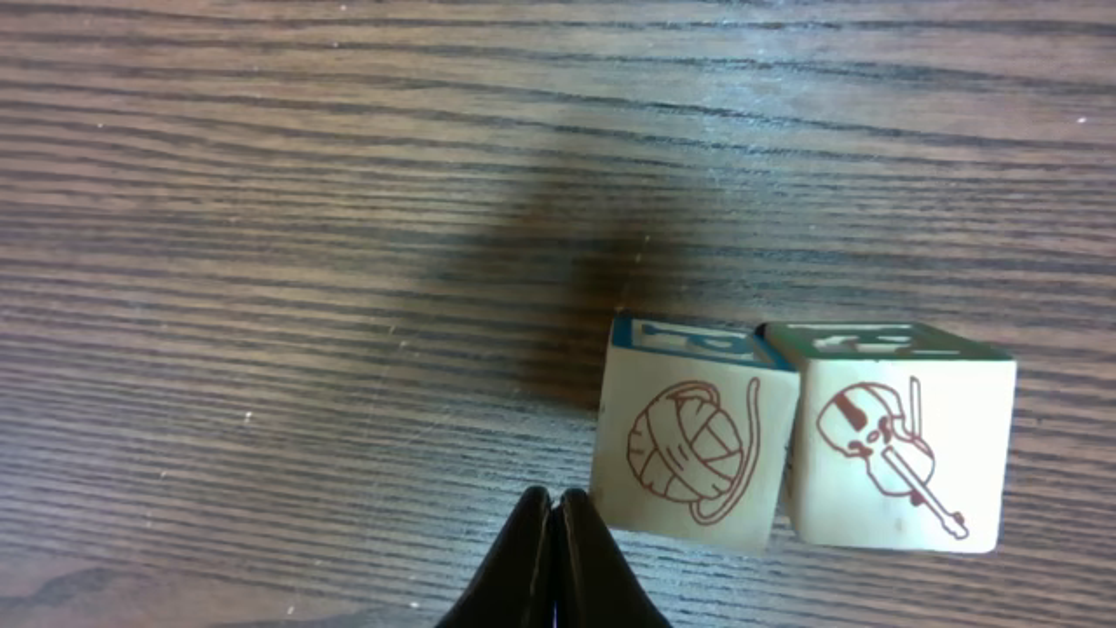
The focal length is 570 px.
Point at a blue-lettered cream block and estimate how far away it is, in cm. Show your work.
Pixel: (700, 395)
Endpoints: (601, 414), (785, 450)
Size in the image = sqrt((785 - 601)^2 + (450 - 414)^2) = 187 px
True size ≈ 2.8 cm
Depth = focal length * true size / size in the image = 570 * 2.8 / 187 = 8.5 cm
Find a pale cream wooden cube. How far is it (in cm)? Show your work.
Pixel: (897, 461)
Endpoints: (796, 430), (1006, 441)
Size in the image = sqrt((1006 - 796)^2 + (441 - 430)^2) = 210 px
True size ≈ 3.0 cm
Depth = focal length * true size / size in the image = 570 * 3.0 / 210 = 8.1 cm
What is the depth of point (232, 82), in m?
0.119
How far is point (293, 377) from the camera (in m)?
0.129
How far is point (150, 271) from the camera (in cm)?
12.9
